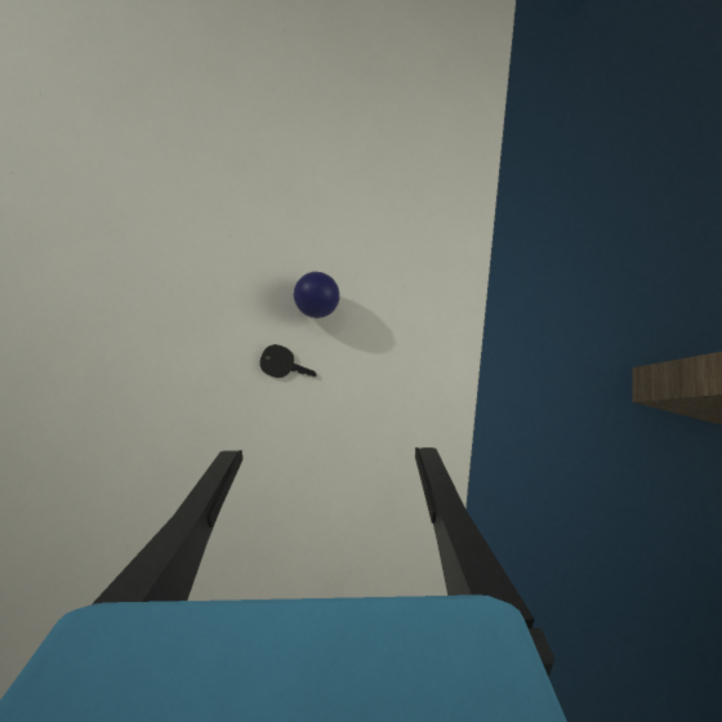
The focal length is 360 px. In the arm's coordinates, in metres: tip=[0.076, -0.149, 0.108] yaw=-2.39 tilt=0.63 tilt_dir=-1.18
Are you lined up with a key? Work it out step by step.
Key: at (281, 362)
Where the gripper would land if it went straight down: (290, 442)
Offset right in the image ~ -0.010 m
Offset up in the image ~ 0.067 m
Image right, in the arm's axes = (cos(yaw), sin(yaw)) = (cos(-2.39), sin(-2.39)) = (-0.731, -0.683)
Image up, in the arm's axes = (-sin(yaw), cos(yaw)) = (0.683, -0.731)
Move = offset right * image right + offset up * image up = -0.010 * (-0.731, -0.683) + 0.067 * (0.683, -0.731) = (0.053, -0.042) m
Target = tip + move = (0.076, -0.149) + (0.053, -0.042) = (0.129, -0.191) m
Distance to move = sqrt(0.053**2 + (-0.042)**2) = 0.068 m
Lined up (within 0.02 m)? 0.068 >= 0.02, so no
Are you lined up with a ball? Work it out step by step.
Ball: at (316, 294)
Where the gripper would land if it went straight down: (290, 442)
Offset right in the image ~ 0.014 m
Offset up in the image ~ 0.118 m
Image right, in the arm's axes = (cos(yaw), sin(yaw)) = (cos(-2.39), sin(-2.39)) = (-0.731, -0.683)
Image up, in the arm's axes = (-sin(yaw), cos(yaw)) = (0.683, -0.731)
Move = offset right * image right + offset up * image up = 0.014 * (-0.731, -0.683) + 0.118 * (0.683, -0.731) = (0.070, -0.096) m
Target = tip + move = (0.076, -0.149) + (0.070, -0.096) = (0.146, -0.245) m
Distance to move = sqrt(0.070**2 + (-0.096)**2) = 0.119 m
Lined up (within 0.02 m)? 0.119 >= 0.02, so no
